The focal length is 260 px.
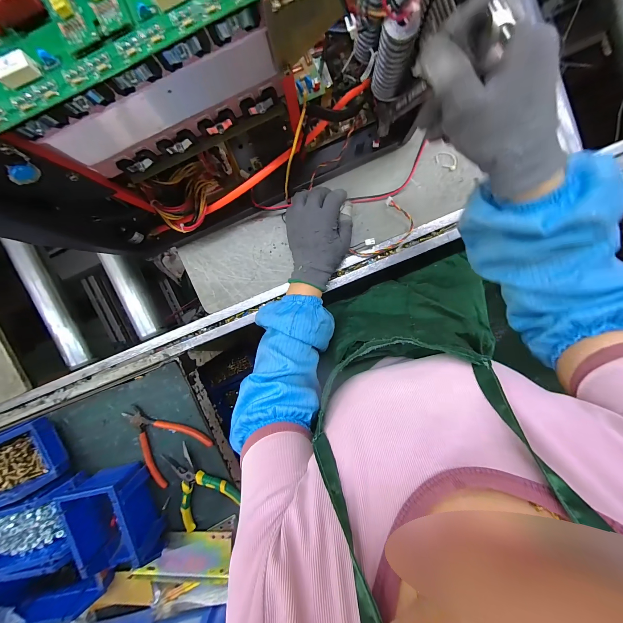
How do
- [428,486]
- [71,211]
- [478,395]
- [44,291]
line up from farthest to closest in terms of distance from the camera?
[44,291]
[71,211]
[478,395]
[428,486]

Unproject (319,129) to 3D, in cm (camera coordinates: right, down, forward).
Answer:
(1.1, -25.2, 36.8)

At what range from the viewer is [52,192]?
29.3cm

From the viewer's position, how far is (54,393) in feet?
1.580

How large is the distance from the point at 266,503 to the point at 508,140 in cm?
34.1

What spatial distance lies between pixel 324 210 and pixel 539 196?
0.755 ft

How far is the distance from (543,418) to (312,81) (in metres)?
0.364

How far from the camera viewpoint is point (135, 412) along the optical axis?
444mm

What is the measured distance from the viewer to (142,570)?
0.447 meters

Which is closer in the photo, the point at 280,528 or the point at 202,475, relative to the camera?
the point at 280,528

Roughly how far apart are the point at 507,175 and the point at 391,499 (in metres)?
0.258

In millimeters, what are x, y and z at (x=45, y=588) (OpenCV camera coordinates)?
(-471, 490, 469)

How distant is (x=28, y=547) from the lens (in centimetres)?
41.1

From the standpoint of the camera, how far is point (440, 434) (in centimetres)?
21.3

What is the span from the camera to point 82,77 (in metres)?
0.175

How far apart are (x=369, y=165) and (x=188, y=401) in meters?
0.485

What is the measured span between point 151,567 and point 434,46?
2.516ft

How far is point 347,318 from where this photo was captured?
0.480m

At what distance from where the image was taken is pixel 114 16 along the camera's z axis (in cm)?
16.4

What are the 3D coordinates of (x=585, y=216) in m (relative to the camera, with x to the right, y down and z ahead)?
(0.202, -0.070, 0.195)

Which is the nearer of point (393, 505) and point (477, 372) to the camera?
point (393, 505)

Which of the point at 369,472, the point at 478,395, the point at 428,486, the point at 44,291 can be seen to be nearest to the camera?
the point at 428,486

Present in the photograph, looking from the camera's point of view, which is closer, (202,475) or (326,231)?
(326,231)
